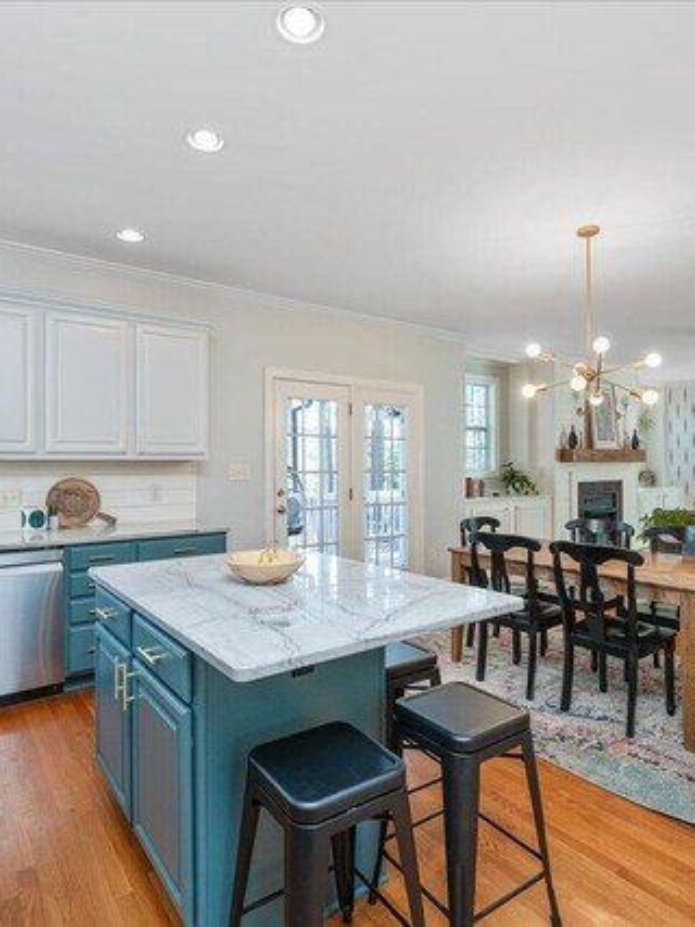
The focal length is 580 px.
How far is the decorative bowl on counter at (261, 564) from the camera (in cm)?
204.3
